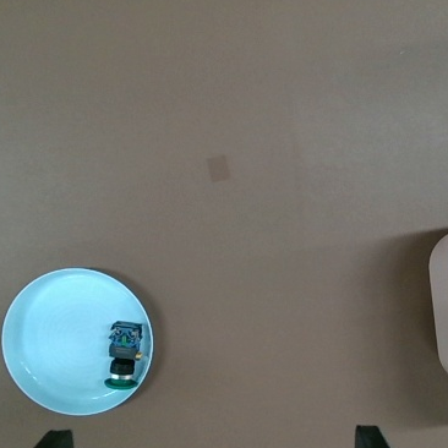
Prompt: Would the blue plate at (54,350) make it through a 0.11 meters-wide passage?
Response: No.

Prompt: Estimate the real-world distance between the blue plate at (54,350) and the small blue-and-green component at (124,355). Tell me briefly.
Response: Around 0.100 meters, point to point.

